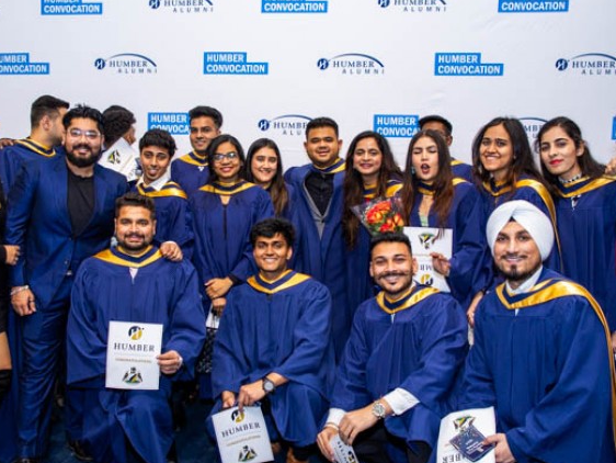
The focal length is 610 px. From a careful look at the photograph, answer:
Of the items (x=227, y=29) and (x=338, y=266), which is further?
(x=227, y=29)

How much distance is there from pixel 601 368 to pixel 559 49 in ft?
12.2

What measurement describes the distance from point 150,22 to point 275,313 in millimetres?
3540

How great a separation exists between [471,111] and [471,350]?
316cm

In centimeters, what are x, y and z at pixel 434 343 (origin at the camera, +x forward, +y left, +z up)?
(332, -69, -61)

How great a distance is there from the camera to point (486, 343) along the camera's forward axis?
3009mm

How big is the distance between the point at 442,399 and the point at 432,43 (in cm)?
355

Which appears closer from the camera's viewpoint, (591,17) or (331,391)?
(331,391)

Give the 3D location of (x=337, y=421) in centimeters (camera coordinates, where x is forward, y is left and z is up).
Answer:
(328, -16, -102)

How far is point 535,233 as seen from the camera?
113 inches

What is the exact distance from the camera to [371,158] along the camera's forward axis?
4.25 meters

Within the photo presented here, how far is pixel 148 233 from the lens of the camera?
385cm

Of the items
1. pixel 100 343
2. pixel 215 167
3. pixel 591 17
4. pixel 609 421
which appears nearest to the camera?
pixel 609 421

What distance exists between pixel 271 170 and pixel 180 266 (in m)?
1.06

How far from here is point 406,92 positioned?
18.7 feet

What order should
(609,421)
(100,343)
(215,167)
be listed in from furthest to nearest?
(215,167) → (100,343) → (609,421)

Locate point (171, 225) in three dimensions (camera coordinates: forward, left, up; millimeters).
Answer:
(4381, 982, 43)

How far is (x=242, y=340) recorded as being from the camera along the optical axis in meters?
3.87

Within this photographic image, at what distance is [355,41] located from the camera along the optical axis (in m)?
5.70

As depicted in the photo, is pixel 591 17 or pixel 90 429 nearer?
pixel 90 429

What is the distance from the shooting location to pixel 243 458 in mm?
3451

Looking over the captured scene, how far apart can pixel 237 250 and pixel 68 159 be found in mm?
1285

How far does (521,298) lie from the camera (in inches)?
114
